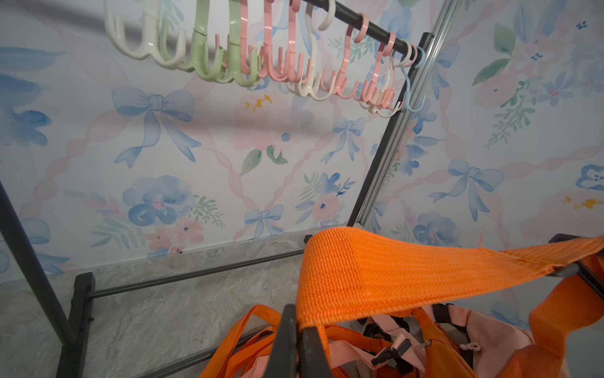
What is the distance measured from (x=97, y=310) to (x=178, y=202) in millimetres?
253

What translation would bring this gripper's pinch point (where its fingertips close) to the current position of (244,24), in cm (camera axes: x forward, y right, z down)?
(16.1, -6.5, -24.2)

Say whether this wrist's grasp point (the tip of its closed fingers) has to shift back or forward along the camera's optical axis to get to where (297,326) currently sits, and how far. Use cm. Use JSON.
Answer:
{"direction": "back", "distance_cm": 1.7}

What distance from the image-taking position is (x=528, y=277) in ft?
0.52

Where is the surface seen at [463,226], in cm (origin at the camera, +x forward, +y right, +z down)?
(68.2, 53.6, 10.1)

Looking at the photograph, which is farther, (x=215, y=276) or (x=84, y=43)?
(x=215, y=276)

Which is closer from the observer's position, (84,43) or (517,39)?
(84,43)

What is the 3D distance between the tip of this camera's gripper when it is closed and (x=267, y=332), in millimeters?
412

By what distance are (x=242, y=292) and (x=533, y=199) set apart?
30.87 inches

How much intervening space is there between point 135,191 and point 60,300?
238 mm

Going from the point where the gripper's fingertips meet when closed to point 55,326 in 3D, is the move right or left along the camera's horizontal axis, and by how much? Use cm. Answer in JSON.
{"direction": "left", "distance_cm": 36.4}

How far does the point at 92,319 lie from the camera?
1.335 feet

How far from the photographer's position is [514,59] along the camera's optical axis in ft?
1.84

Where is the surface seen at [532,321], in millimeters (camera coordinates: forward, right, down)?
(262, 292, 149)

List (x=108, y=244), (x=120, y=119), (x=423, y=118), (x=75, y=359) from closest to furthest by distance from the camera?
(x=75, y=359) < (x=120, y=119) < (x=108, y=244) < (x=423, y=118)

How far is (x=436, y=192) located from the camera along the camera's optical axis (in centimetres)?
74.5

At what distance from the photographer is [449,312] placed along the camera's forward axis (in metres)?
0.51

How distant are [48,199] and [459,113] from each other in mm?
1070

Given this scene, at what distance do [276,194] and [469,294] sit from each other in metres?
0.60

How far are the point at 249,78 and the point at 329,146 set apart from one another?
1.600 feet

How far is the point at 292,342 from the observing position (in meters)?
0.07

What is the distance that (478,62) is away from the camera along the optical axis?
624 mm

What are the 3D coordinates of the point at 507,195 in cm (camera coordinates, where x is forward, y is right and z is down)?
(58.7, 58.5, 0.8)

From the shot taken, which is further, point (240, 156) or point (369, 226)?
point (369, 226)

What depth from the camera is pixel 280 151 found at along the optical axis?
2.097ft

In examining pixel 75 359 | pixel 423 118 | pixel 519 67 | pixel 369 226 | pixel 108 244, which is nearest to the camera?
pixel 75 359

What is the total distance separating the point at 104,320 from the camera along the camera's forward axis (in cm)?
41.4
